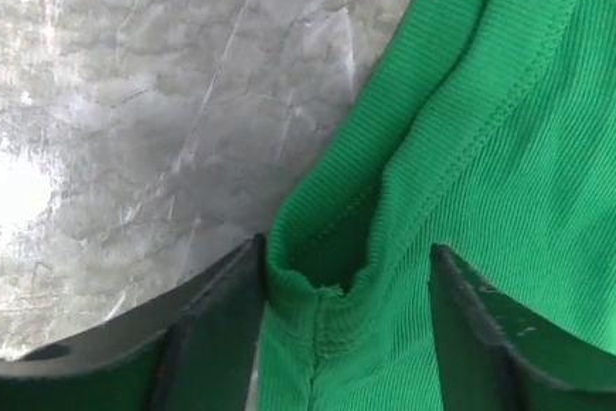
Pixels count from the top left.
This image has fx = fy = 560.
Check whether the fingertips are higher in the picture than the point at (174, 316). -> Yes
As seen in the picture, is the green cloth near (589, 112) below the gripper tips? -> No
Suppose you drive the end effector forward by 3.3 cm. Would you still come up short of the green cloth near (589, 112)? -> Yes
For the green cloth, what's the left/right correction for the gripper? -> Right: 7.3 cm
